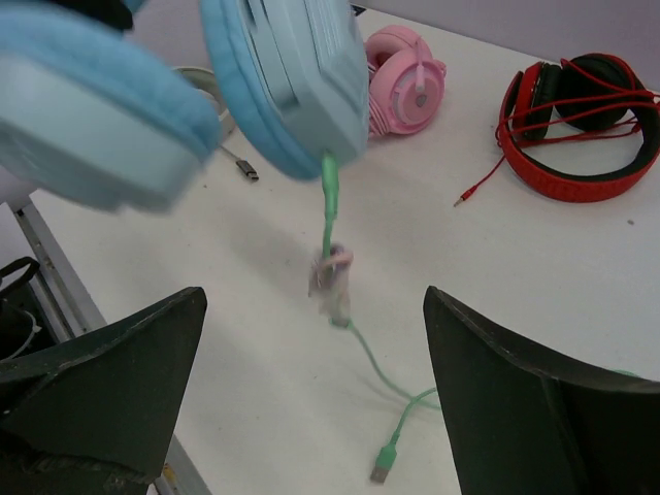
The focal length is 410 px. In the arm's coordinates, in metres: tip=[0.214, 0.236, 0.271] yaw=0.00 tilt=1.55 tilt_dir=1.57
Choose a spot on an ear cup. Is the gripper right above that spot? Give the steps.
Ear cup: at (294, 72)
Where the gripper would land: (378, 450)
Offset right in the picture ≈ -0.001 m
Offset up in the picture ≈ 0.083 m
Picture right, in the arm's axes = (cos(yaw), sin(yaw)) = (cos(0.00), sin(0.00)) = (1.000, 0.000)
Picture up, in the arm's axes = (-sin(yaw), cos(yaw)) = (0.000, 1.000)
Move = offset right * picture right + offset up * picture up = -0.001 * (1.000, 0.000) + 0.083 * (0.000, 1.000) = (-0.001, 0.083) m
Goal = tip + move = (0.214, 0.236) + (-0.001, 0.083) = (0.213, 0.319) m
Length of the move = sqrt((-0.001)^2 + 0.083^2) = 0.083 m
Lined up (within 0.02 m)? 0.083 >= 0.02, so no
